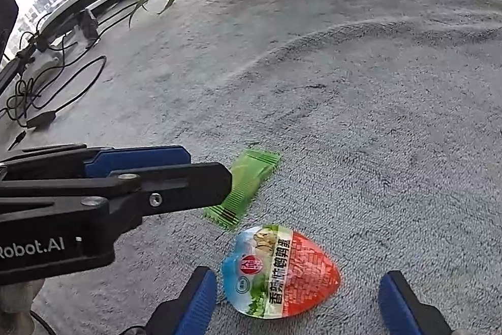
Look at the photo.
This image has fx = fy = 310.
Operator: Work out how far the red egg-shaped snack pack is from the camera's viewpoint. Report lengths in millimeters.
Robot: 120 mm.
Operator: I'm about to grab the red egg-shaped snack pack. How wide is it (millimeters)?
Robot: 44 mm.
